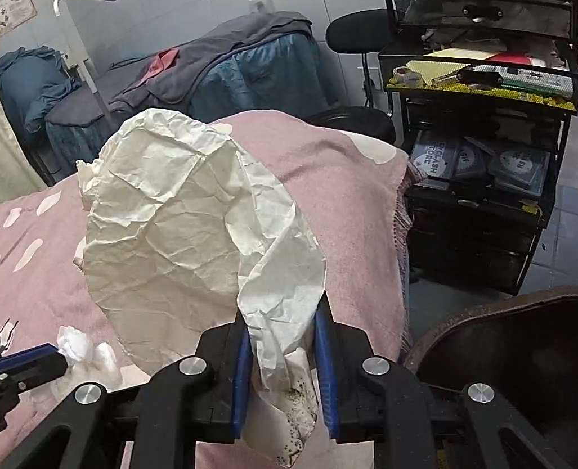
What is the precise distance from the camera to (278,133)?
14.70 inches

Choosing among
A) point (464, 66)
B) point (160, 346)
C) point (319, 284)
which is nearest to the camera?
point (319, 284)

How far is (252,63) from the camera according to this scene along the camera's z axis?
0.87 meters

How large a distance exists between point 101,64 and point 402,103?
2716mm

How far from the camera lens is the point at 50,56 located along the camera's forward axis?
196.7cm

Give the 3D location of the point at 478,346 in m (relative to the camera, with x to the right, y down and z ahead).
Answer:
(0.159, 0.096, 0.250)

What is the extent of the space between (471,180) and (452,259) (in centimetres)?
34.0

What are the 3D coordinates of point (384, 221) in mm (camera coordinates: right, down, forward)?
(88, -11, 312)

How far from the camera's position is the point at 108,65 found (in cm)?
225.3

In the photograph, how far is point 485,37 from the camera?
19.22 inches

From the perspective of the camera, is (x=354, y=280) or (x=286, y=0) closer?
(x=354, y=280)

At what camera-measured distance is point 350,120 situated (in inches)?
36.14

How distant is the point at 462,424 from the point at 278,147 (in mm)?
319

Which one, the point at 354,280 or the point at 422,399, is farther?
the point at 354,280

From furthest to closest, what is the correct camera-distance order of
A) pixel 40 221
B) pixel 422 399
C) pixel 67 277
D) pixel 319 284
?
pixel 40 221, pixel 67 277, pixel 319 284, pixel 422 399

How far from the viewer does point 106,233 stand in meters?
0.12

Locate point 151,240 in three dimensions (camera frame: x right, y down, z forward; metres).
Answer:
(-0.051, 0.003, 0.122)

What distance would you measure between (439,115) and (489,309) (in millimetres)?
544

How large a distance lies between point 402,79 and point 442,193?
0.23 m

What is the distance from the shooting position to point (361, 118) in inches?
35.64

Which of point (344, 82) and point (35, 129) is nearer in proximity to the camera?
point (344, 82)

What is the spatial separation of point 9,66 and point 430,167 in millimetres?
2790

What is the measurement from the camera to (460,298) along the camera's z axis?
92.1 centimetres
